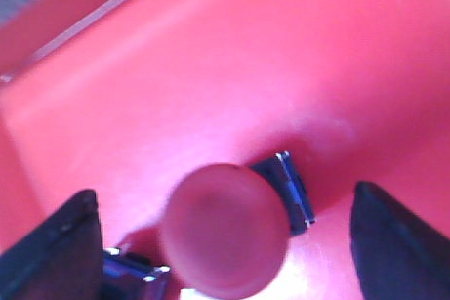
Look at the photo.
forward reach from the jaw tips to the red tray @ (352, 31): 10.3 centimetres
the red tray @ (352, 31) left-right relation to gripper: Right
